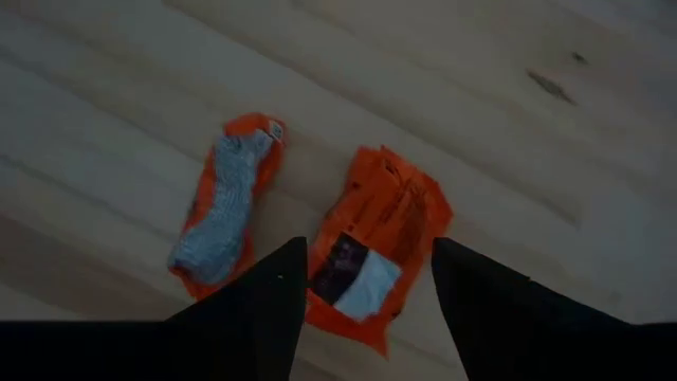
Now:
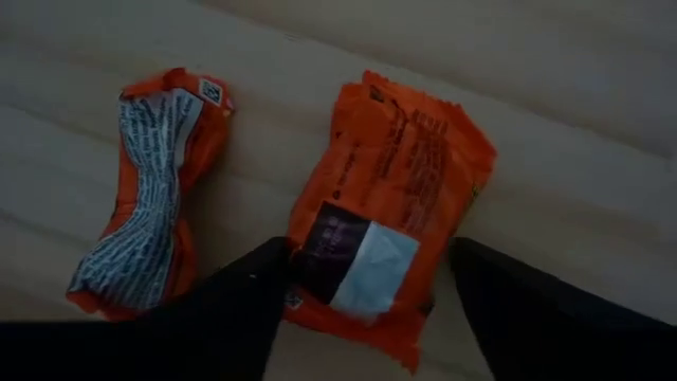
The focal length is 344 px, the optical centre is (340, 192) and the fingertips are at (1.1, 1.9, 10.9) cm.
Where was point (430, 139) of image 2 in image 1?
[417, 202]
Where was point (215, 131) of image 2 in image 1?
[273, 160]
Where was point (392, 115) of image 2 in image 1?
[398, 184]
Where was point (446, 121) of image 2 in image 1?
[426, 189]
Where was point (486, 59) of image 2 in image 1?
[463, 133]
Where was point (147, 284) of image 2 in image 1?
[221, 268]
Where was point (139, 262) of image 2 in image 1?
[221, 252]
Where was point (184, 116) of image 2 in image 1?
[260, 150]
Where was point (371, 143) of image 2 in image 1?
[381, 199]
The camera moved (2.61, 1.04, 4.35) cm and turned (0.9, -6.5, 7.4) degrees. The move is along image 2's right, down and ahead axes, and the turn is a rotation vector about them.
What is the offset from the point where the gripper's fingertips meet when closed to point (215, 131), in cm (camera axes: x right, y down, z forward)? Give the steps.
Match in image 1: (273, 160)
Lens distortion: small
Corrected for the turn = (273, 160) rotated by (-0.9, 6.5, -7.4) degrees = (310, 172)
Parallax in x = 310 − 215 = 95 px
Pixels from centre = 310 − 340 = -30 px
Depth = (focal length × move right − pixels from centre × move ahead) ÷ parallax = (344 × 2.61 − (-30) × 4.35) ÷ 95 = (897.84 − (-130.5)) ÷ 95 = 1028.34 ÷ 95 = 10.8 cm
Right of the camera = (x − centre x) × depth ÷ focal length = (215 − 340) × 10.8 ÷ 344 = -3.9 cm
Down from the camera = (y − centre y) × depth ÷ focal length = (131 − 192) × 10.8 ÷ 344 = -1.9 cm
Offset = (right, down, depth) − fingertips = (-3.9, -1.9, 10.8) − (1.1, 1.9, 10.9) = (-5.0, -3.8, -0.1) cm
Is that point where the fingertips would close? no
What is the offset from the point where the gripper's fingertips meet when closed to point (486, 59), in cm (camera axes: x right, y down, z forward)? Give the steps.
Match in image 1: (463, 133)
Lens distortion: small
Corrected for the turn = (463, 133) rotated by (-0.9, 6.5, -7.4) degrees = (500, 117)
Parallax in y = 117 − 59 = 58 px
Pixels from centre = 117 − 192 = -75 px
Depth = (focal length × move down − pixels from centre × move ahead) ÷ parallax = (344 × 1.04 − (-75) × 4.35) ÷ 58 = (357.76 − (-326.25)) ÷ 58 = 684.01 ÷ 58 = 11.8 cm
Right of the camera = (x − centre x) × depth ÷ focal length = (486 − 340) × 11.8 ÷ 344 = 5.0 cm
Down from the camera = (y − centre y) × depth ÷ focal length = (59 − 192) × 11.8 ÷ 344 = -4.6 cm
Offset = (right, down, depth) − fingertips = (5.0, -4.6, 11.8) − (1.1, 1.9, 10.9) = (3.9, -6.5, 0.9) cm
Is that point where the fingertips would close? no
